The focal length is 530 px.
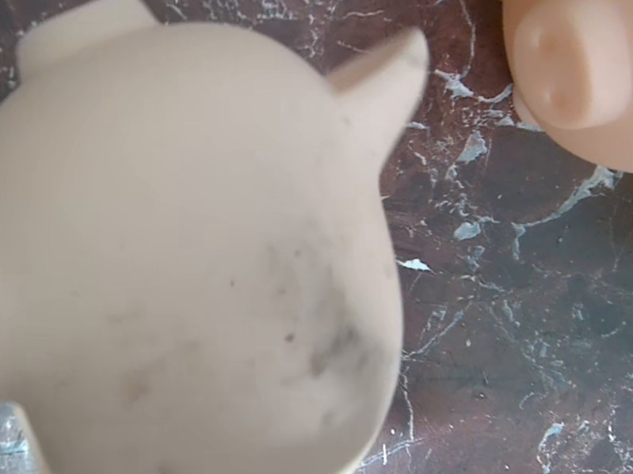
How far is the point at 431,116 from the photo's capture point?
221 mm

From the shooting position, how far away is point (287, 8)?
7.25 inches

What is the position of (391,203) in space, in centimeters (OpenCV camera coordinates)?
(2.7, -1.2, 22.0)

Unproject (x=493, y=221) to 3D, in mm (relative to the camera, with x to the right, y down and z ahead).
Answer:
(71, -6, 246)

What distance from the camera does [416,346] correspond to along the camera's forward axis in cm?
24.0

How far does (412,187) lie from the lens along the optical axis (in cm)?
22.3

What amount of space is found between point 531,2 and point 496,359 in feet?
0.476

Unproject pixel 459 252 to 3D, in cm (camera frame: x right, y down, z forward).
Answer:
(5.6, 0.6, 24.1)

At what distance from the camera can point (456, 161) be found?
0.758 feet

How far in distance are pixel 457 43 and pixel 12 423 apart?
0.685ft

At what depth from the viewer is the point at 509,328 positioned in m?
0.263

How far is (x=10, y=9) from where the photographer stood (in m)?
0.142

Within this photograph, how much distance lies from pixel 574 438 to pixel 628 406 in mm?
36

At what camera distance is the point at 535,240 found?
26.0 centimetres

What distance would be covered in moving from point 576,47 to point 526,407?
17.0 cm

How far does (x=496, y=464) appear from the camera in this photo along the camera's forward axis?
276 millimetres
